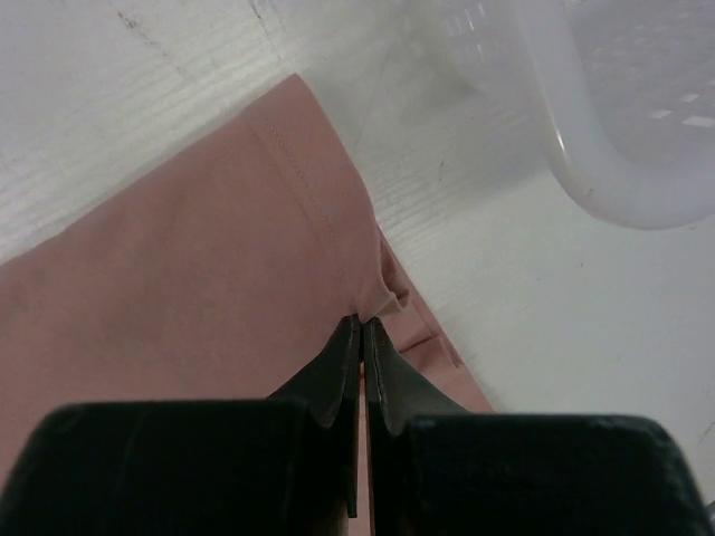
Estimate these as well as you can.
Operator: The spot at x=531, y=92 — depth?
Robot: roughly 87 millimeters
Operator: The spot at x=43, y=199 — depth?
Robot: roughly 161 millimeters
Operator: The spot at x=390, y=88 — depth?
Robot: roughly 180 millimeters
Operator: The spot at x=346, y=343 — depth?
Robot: roughly 116 millimeters
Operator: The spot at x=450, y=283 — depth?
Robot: roughly 214 millimeters
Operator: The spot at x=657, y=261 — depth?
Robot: roughly 243 millimeters
